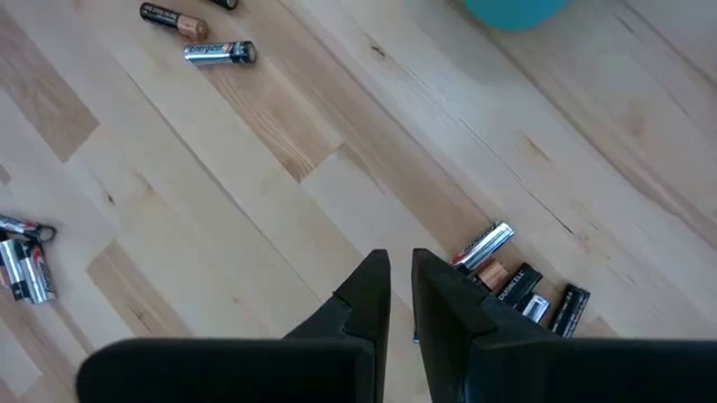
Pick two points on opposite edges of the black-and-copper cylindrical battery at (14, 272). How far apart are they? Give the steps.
True size ~ 4.7 cm
Edge pixels: (10, 239), (18, 299)
Apparent size = sqrt((18 - 10)**2 + (299 - 239)**2) = 61 px
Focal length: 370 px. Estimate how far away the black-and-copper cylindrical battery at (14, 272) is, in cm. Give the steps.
Distance from the camera = focal length * true size / apparent size = 370 * 4.7 / 61 = 28.5 cm
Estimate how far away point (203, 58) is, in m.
0.258
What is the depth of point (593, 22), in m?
0.224
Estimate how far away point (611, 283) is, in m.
0.223
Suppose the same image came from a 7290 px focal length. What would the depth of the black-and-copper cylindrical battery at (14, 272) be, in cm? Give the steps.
Distance from the camera = focal length * true size / apparent size = 7290 * 4.7 / 61 = 561.7 cm
